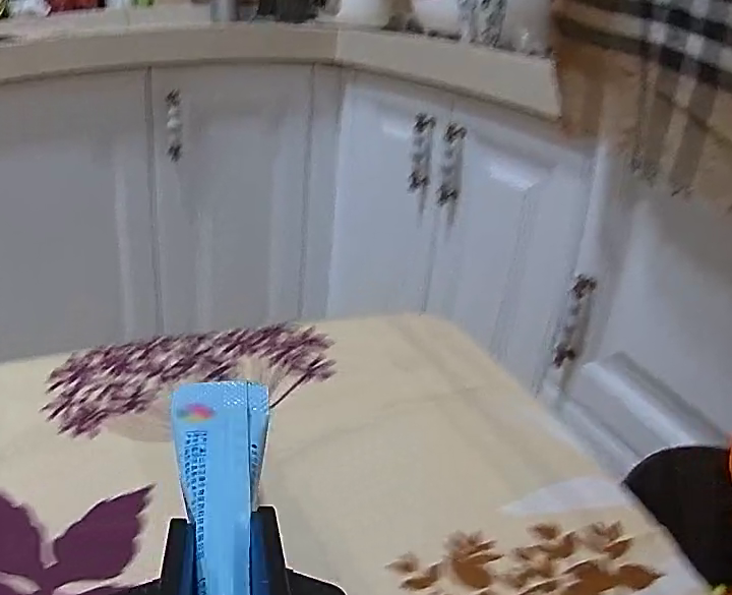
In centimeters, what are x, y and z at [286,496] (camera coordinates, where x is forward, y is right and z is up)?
(26.9, -3.4, -8.9)

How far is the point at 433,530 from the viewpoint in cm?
26.1

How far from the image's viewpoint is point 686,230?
589mm

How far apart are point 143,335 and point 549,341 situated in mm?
759

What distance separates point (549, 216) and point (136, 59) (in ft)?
2.178

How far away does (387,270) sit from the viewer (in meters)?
1.103

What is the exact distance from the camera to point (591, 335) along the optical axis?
727 mm

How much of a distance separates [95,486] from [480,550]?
0.580 ft

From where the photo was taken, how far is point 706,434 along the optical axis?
1.921 ft

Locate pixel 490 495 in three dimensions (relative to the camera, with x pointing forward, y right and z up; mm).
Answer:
(284, 62, -92)

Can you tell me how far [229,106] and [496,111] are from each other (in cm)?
47.9

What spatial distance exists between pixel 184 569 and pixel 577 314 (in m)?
0.690

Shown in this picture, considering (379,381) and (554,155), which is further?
(554,155)

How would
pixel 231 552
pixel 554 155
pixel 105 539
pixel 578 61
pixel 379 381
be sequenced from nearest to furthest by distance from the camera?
pixel 231 552 < pixel 105 539 < pixel 379 381 < pixel 578 61 < pixel 554 155

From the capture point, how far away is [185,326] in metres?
1.192

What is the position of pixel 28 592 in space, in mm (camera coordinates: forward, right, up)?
(196, -127, -114)

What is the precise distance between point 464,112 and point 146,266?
625 millimetres

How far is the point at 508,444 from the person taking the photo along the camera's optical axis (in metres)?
0.321

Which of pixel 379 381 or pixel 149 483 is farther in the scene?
pixel 379 381

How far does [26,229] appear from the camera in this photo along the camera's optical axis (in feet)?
3.071

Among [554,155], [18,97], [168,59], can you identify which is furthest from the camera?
[168,59]

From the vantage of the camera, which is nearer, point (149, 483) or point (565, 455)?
point (149, 483)

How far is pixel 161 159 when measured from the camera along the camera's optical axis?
1019 millimetres
